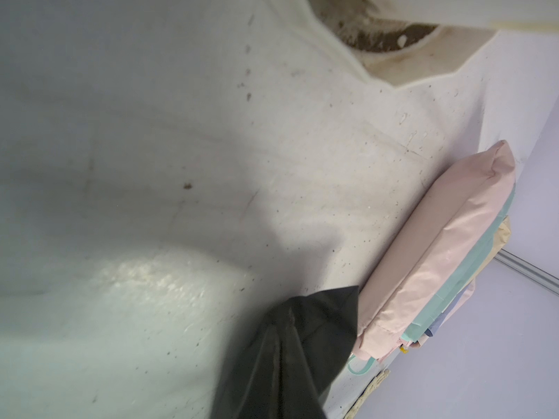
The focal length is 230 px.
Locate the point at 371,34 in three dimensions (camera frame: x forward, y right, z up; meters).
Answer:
(0.081, 0.032, 0.057)

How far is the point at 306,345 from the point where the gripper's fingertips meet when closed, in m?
0.04

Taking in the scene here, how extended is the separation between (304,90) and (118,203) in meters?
0.06

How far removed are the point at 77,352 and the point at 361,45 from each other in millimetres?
134

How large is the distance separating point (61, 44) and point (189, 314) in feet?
0.29

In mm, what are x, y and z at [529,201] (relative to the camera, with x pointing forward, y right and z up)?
(512, 557, 17)

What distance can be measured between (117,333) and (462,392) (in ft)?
3.08

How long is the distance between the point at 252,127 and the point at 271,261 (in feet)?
0.20

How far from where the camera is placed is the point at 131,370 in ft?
0.31

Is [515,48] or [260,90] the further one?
[515,48]

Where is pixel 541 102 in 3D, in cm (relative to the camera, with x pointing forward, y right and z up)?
(26.9, 30.8, 11.8)

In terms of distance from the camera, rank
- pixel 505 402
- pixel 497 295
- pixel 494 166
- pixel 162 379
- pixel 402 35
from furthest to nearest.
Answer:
pixel 497 295, pixel 505 402, pixel 494 166, pixel 162 379, pixel 402 35

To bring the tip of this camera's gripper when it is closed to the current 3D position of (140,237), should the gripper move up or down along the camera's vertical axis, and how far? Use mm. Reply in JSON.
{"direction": "up", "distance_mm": 41}

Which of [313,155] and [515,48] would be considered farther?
[515,48]

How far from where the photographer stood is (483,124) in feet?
0.63

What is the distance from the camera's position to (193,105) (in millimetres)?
62

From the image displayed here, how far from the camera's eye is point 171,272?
84 mm

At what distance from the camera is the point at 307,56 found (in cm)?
7.3

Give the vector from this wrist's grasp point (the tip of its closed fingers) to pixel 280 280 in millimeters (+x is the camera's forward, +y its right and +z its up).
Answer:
(30, -2, 14)

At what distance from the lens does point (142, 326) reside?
8.8cm

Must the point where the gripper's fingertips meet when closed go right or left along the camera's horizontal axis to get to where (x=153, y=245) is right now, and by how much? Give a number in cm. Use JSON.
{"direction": "left", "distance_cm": 4.1}

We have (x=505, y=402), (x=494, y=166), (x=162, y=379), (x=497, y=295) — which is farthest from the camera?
(x=497, y=295)

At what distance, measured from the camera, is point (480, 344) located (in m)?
0.68

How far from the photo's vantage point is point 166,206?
0.232 ft

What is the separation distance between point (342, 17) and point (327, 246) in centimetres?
10.1

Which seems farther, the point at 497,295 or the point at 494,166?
the point at 497,295

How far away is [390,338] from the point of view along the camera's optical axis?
18.8 cm
